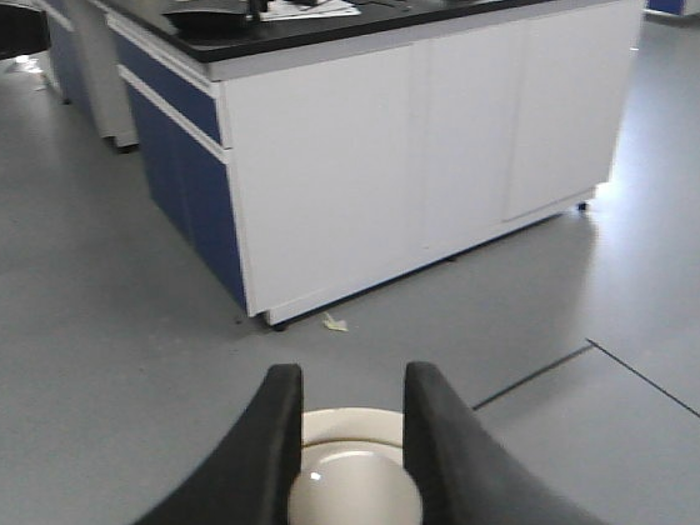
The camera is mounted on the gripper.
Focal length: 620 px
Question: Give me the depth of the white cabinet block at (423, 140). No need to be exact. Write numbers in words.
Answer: One hundred sixty-five centimetres

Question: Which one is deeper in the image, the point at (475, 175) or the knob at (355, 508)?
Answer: The point at (475, 175)

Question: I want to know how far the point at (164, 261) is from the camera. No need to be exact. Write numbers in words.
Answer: One hundred ninety-nine centimetres

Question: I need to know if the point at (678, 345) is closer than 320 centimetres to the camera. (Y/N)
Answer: Y

